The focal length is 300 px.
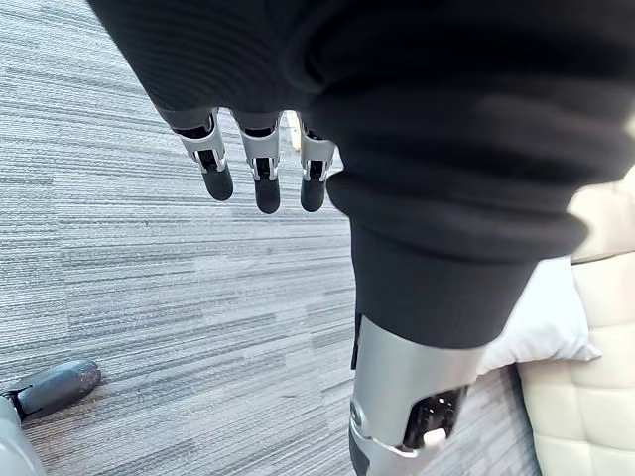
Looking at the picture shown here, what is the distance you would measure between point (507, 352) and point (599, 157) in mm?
1171

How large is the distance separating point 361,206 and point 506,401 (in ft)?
4.468

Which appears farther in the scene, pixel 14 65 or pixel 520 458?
pixel 520 458

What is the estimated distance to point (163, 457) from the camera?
534 millimetres

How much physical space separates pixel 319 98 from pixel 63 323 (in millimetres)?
646

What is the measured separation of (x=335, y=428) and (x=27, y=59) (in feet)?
3.231

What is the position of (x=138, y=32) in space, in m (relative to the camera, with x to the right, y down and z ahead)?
(-0.039, -0.045, 0.062)

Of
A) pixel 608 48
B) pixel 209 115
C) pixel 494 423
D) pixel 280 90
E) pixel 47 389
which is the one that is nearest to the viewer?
pixel 608 48

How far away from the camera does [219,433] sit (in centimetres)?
59.0

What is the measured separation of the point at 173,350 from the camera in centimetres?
57.5

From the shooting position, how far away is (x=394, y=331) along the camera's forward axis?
0.240 feet

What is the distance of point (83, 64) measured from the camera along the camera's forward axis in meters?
0.584

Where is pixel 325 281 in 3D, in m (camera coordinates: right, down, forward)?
(-0.001, 0.089, 0.789)

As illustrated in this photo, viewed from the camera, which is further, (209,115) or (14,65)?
(14,65)

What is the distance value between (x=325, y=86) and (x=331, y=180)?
20 millimetres

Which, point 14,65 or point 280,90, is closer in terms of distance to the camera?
point 280,90

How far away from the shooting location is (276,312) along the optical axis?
0.696m

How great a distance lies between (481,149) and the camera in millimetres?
53

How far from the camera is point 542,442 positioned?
3.770 feet

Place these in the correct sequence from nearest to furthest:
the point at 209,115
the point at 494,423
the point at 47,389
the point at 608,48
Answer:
the point at 608,48, the point at 209,115, the point at 47,389, the point at 494,423

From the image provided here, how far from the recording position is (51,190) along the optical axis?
0.530 meters

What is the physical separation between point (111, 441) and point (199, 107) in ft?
2.116

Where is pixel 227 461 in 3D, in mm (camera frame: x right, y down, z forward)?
(-191, 416, 583)
